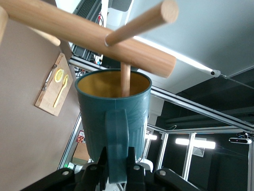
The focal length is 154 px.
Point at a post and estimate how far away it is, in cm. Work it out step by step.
Location: (87, 38)
Edge pixels: (81, 46), (91, 22)
Size in the image = √((91 − 81)² + (46 − 22)²) = 26 px
Real size ≈ 2.2 cm
Distance = focal length × real size / size in the image = 154 × 2.2 / 26 = 13.0 cm
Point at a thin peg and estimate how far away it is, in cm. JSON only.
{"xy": [126, 79], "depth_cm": 15.6}
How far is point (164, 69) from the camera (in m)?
0.142
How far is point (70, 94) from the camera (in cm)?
107.0
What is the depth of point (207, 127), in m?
1.312
